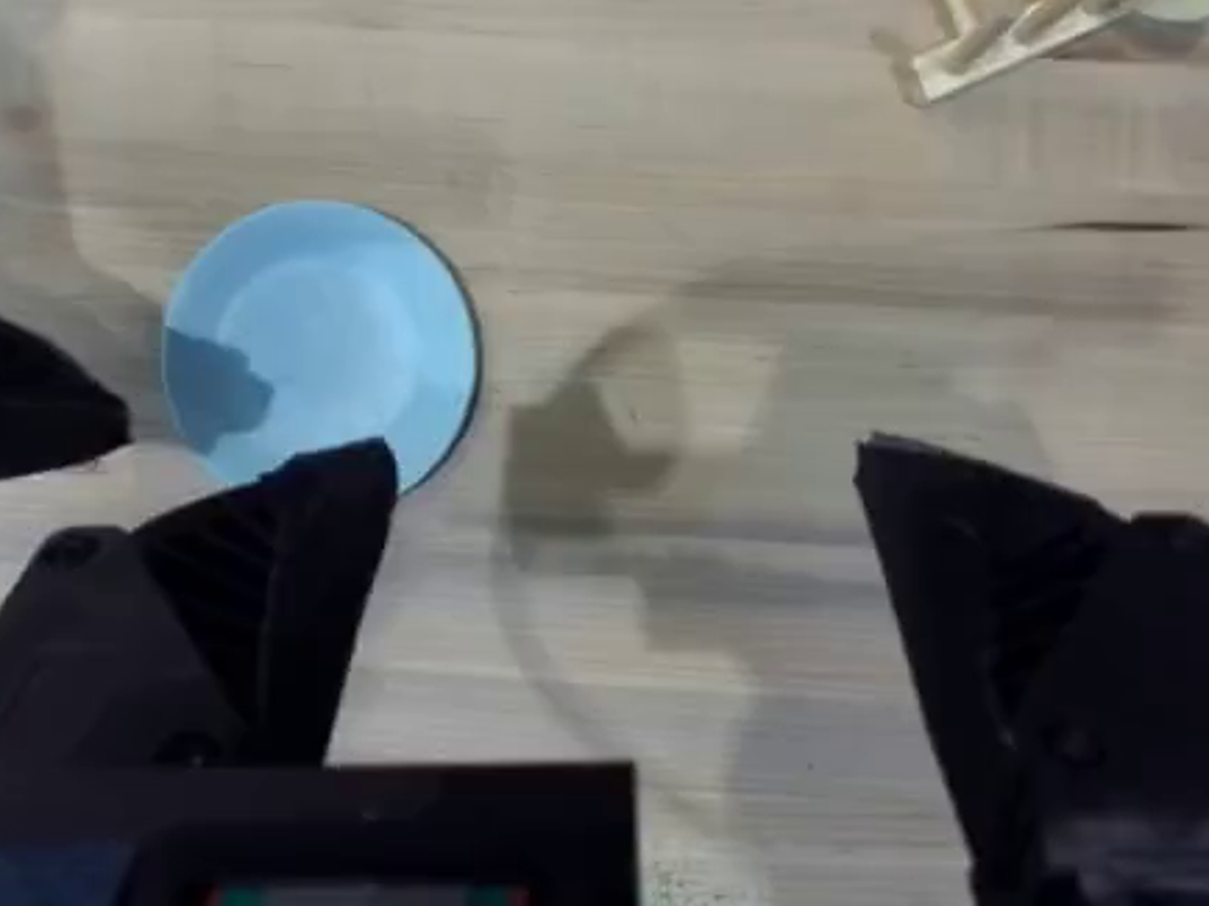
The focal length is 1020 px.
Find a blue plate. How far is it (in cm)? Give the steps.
Pixel: (318, 349)
Edges: (166, 339), (478, 349)
Apparent size = sqrt((478 - 166)^2 + (349 - 339)^2) = 312 px
Actual size: about 11.4 cm
Distance from the camera = focal length * actual size / apparent size = 1020 * 11.4 / 312 = 37.3 cm
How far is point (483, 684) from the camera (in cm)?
38.1
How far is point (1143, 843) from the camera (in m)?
0.10
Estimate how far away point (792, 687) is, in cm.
37.7
